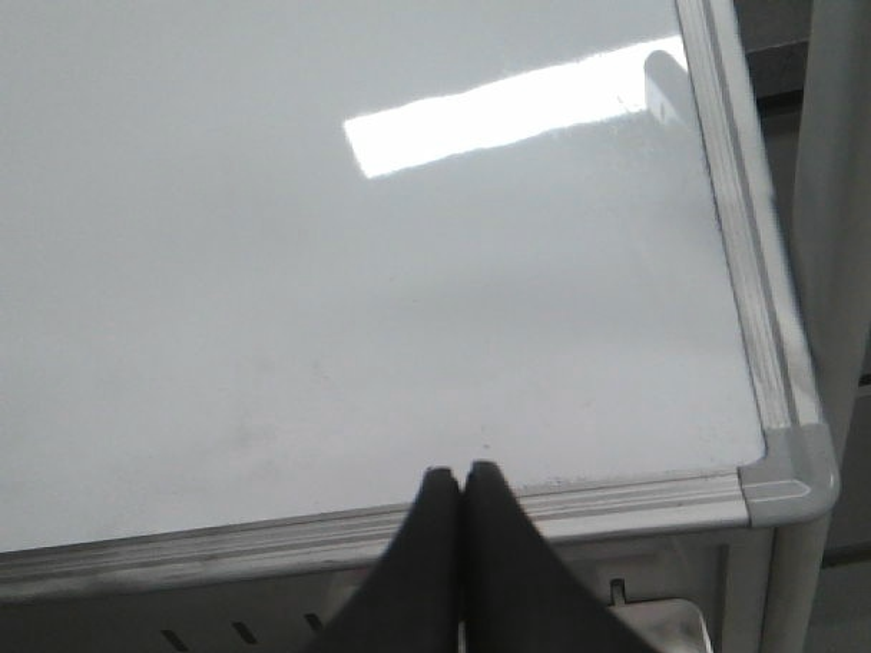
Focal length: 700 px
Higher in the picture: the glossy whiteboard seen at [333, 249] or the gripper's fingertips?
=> The glossy whiteboard seen at [333, 249]
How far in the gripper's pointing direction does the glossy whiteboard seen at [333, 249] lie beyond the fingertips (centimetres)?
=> 17.0 cm
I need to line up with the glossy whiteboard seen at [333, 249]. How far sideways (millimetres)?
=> Left by 50 mm
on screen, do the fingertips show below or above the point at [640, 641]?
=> Above
